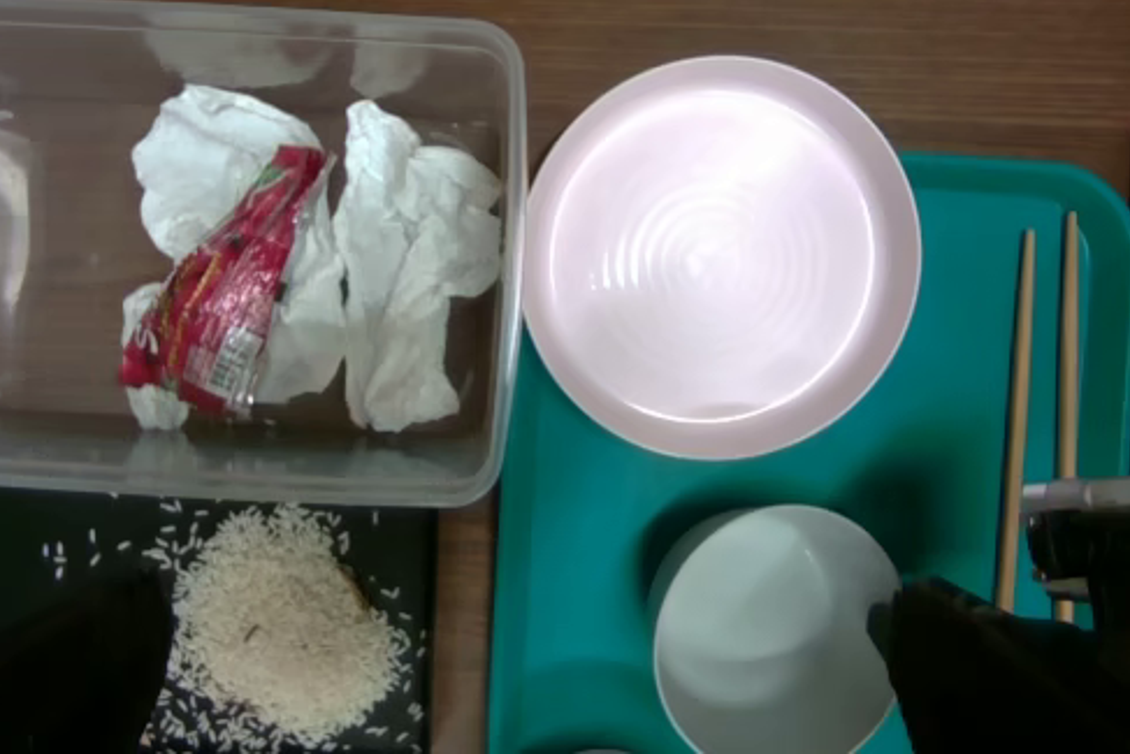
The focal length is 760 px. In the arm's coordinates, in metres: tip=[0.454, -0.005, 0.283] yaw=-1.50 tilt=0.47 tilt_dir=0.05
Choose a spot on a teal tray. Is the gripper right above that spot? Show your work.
Teal tray: pixel (899, 467)
Spot straight below the gripper: (525, 414)
Gap right in the picture ≈ 0.189 m
Gap up in the picture ≈ -0.025 m
Picture right, in the arm's axes = (cos(yaw), sin(yaw)) = (cos(-1.50), sin(-1.50)) = (0.071, -0.997)
Picture up, in the arm's axes = (-sin(yaw), cos(yaw)) = (0.997, 0.071)
Move = gap right × picture right + gap up × picture up = 0.189 × (0.071, -0.997) + (-0.025) × (0.997, 0.071) = (-0.012, -0.190) m
Goal = tip + move = (0.454, -0.005) + (-0.012, -0.190) = (0.442, -0.195) m
Distance to move = √((-0.012)² + (-0.190)²) = 0.190 m
Lined up (within 0.02 m)? 0.190 ≥ 0.02, so no
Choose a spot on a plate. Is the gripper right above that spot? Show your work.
Plate: pixel (725, 251)
Spot straight below the gripper: (525, 414)
Gap right in the picture ≈ 0.097 m
Gap up in the picture ≈ 0.081 m
Picture right, in the arm's axes = (cos(yaw), sin(yaw)) = (cos(-1.50), sin(-1.50)) = (0.071, -0.997)
Picture up, in the arm's axes = (-sin(yaw), cos(yaw)) = (0.997, 0.071)
Move = gap right × picture right + gap up × picture up = 0.097 × (0.071, -0.997) + 0.081 × (0.997, 0.071) = (0.088, -0.091) m
Goal = tip + move = (0.454, -0.005) + (0.088, -0.091) = (0.542, -0.096) m
Distance to move = √(0.088² + (-0.091)²) = 0.127 m
Lined up (within 0.02 m)? 0.127 ≥ 0.02, so no
